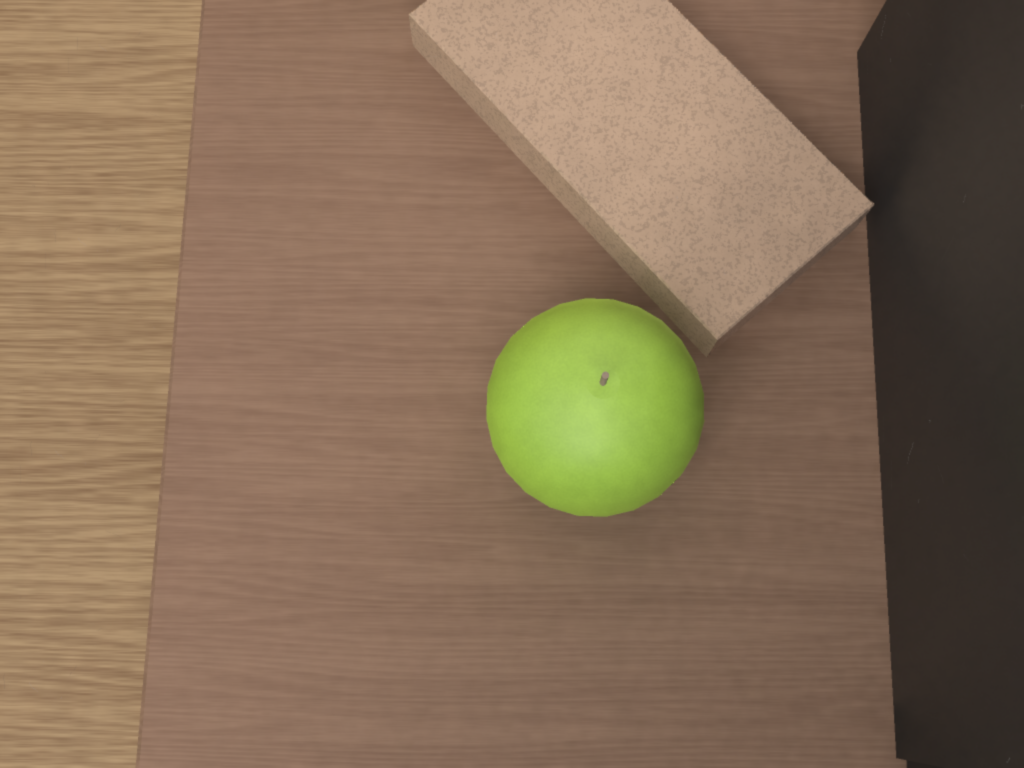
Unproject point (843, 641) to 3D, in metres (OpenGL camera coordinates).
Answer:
(0.133, -0.103, -0.467)

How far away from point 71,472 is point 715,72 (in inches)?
31.83

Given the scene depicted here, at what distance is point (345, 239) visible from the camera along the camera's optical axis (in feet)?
1.664

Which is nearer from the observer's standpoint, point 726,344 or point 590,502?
point 590,502

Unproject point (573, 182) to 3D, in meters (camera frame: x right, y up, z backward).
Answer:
(0.026, 0.084, -0.485)

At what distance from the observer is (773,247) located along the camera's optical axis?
47.9 centimetres

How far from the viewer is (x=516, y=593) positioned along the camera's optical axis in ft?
1.543

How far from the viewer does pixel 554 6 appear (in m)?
0.505

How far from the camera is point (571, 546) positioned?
0.475 meters

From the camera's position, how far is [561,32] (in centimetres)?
50.2

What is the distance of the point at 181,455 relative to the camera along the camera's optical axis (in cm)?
48.3

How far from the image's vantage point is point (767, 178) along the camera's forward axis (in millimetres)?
486

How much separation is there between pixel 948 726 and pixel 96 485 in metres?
0.876

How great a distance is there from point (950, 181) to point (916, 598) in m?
0.154

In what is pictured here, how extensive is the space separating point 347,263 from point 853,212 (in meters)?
0.215

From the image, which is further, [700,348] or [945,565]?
[700,348]

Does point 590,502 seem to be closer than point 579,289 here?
Yes

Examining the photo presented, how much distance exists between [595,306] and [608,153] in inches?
3.47

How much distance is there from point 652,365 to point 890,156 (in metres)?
0.151

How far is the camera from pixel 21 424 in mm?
1106

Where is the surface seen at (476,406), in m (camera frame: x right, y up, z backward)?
(-0.015, -0.009, -0.489)
